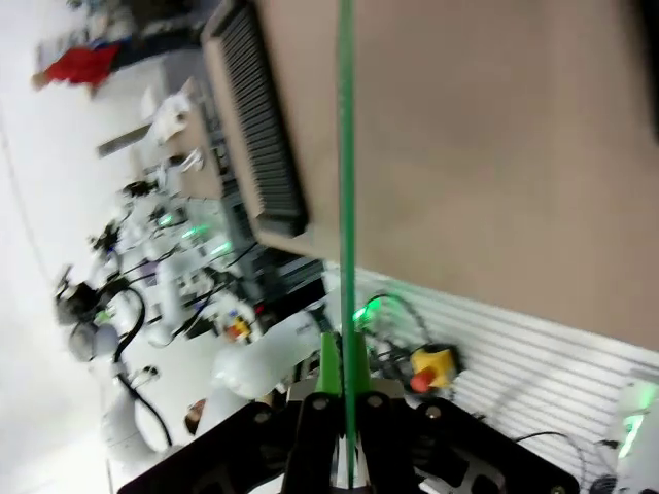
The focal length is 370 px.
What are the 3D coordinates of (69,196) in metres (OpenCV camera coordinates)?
(-3.208, -0.718, 3.718)

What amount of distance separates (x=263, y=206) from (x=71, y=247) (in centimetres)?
426.8

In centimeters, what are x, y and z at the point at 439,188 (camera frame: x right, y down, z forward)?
(12.7, -7.7, 41.7)

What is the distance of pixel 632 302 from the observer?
0.255 m

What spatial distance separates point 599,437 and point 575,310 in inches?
14.73

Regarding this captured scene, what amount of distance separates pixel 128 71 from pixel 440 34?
499.2 centimetres

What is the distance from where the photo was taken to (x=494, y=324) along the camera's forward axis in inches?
24.21

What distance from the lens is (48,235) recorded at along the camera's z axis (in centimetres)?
360.4

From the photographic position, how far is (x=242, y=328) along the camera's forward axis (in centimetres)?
208.8

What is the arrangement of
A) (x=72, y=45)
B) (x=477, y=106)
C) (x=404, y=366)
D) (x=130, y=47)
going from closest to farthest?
(x=477, y=106) < (x=404, y=366) < (x=130, y=47) < (x=72, y=45)

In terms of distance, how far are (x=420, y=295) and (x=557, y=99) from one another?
0.552 m

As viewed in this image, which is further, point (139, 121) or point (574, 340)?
point (139, 121)

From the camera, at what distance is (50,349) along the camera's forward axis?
368.7cm

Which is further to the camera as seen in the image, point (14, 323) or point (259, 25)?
point (14, 323)

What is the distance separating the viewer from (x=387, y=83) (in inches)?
16.26

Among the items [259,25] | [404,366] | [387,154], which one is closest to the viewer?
[387,154]

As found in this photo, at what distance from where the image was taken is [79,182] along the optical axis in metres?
3.777

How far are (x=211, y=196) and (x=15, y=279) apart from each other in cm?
360.7

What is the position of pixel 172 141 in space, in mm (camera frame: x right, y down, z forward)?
(-1020, -728, 2164)

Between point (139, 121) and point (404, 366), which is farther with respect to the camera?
point (139, 121)

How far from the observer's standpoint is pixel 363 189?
53.8 centimetres

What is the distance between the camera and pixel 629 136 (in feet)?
0.698

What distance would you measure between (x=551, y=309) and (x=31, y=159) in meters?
5.014
